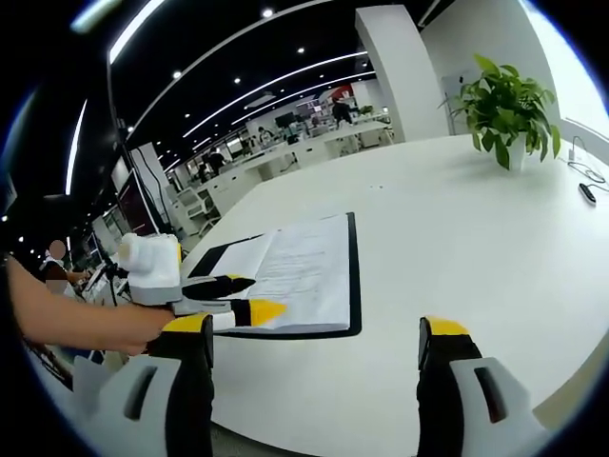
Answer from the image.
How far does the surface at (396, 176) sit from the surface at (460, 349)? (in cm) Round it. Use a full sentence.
The surface at (460, 349) and the surface at (396, 176) are 61 cm apart.
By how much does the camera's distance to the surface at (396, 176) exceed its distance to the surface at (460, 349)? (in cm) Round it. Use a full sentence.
From the viewpoint, the surface at (396, 176) is farther than the surface at (460, 349) by approximately 53 cm.
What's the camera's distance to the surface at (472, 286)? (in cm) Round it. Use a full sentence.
Relative to the camera, the surface at (472, 286) sits at a depth of 20 cm.
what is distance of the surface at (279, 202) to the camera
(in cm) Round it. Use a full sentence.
The range from the camera to the surface at (279, 202) is 76 cm.
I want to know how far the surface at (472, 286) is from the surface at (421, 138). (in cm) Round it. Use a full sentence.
Going straight from the surface at (472, 286) to the surface at (421, 138) covers 277 cm.
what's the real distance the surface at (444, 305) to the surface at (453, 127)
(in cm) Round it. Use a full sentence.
The surface at (444, 305) and the surface at (453, 127) sit about 368 cm from each other.
